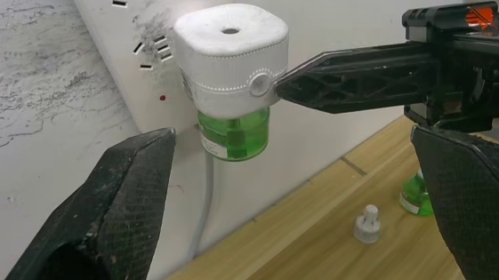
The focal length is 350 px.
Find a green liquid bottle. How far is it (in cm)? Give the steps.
Pixel: (237, 139)
Endpoints: (202, 137), (268, 134)
Size in the image = sqrt((268 - 202)**2 + (137 - 134)**2) = 66 px
True size ~ 3.7 cm
Depth = focal length * true size / size in the image = 350 * 3.7 / 66 = 19.6 cm
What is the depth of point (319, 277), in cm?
33.4
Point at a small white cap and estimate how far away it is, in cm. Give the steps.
Pixel: (366, 228)
Endpoints: (355, 224), (380, 224)
Size in the image = 380 - 355 = 25 px
True size ~ 2.5 cm
Depth = focal length * true size / size in the image = 350 * 2.5 / 25 = 35.0 cm
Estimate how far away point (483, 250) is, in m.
0.070
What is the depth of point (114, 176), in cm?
6.9
